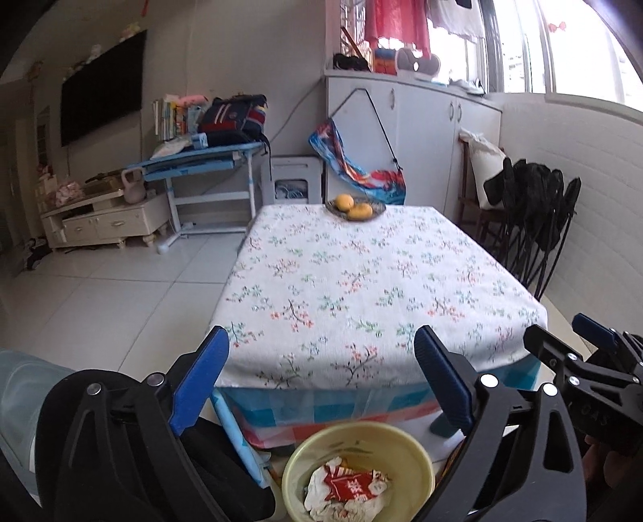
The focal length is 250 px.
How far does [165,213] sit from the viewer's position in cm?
148.9

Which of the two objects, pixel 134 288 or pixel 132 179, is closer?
pixel 134 288

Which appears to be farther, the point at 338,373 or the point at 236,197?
the point at 236,197

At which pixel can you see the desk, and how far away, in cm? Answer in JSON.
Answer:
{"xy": [362, 281], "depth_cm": 36.7}

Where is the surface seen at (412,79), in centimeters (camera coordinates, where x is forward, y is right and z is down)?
(108.1, 53.8, -105.5)

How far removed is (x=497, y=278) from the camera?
359 mm

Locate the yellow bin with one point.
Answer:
(358, 474)

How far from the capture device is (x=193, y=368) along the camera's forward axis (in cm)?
7.6

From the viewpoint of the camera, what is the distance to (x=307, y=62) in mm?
1216

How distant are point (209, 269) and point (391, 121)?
4.242 ft

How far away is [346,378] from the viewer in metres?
0.245

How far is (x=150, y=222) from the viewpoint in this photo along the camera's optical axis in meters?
1.349

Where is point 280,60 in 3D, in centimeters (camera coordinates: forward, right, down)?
(119.6, -25.6, -129.5)

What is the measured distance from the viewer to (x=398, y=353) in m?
0.246

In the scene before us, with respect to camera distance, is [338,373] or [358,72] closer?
[338,373]

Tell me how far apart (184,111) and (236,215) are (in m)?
0.854

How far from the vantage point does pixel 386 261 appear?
0.422 meters

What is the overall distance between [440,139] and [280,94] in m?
1.051

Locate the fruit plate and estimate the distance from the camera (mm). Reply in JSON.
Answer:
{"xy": [356, 207], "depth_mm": 581}

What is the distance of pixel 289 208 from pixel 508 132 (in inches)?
62.61
